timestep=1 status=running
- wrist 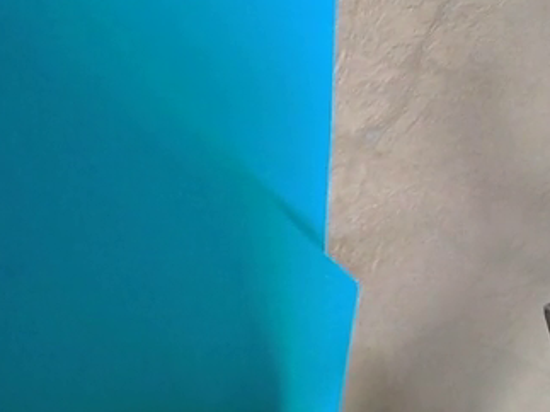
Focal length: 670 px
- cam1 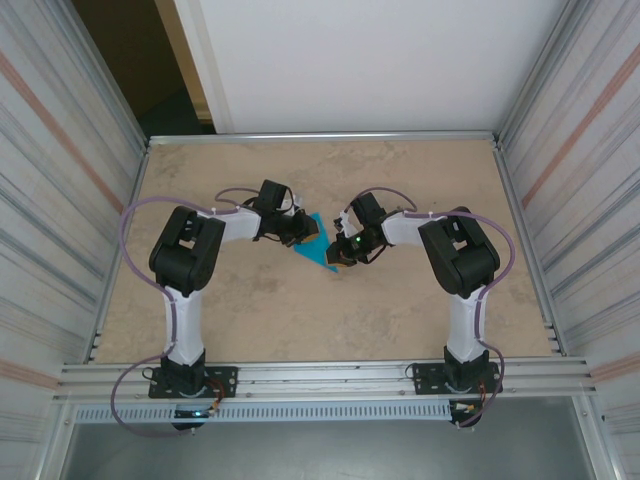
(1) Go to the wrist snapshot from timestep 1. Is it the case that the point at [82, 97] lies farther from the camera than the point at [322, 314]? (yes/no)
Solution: No
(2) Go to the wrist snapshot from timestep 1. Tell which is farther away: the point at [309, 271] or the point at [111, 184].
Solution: point at [309, 271]
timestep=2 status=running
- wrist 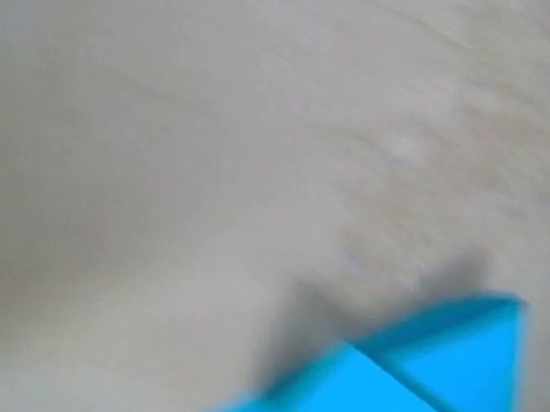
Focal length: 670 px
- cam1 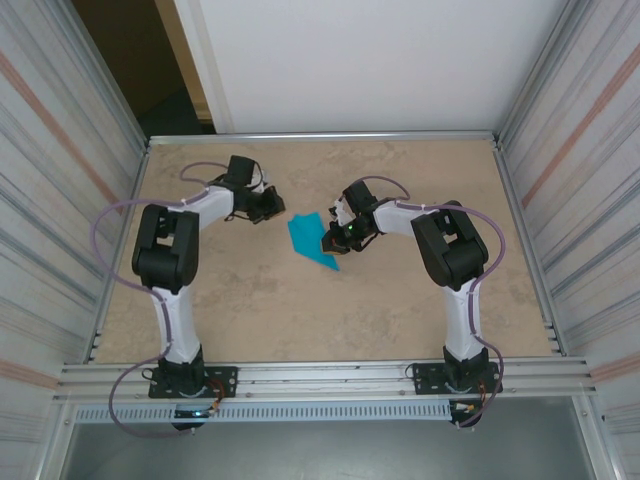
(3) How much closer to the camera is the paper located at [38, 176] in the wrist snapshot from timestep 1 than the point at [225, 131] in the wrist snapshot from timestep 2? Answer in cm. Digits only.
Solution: 6.0
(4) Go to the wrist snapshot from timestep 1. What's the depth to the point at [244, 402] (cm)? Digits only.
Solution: 8.7
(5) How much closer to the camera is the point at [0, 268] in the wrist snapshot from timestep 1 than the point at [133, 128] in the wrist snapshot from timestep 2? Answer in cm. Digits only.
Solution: 5.0
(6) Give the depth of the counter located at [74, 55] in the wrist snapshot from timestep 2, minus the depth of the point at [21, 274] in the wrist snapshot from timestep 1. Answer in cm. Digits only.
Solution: 4.0
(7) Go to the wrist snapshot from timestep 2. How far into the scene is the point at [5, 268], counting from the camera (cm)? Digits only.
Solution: 10.2
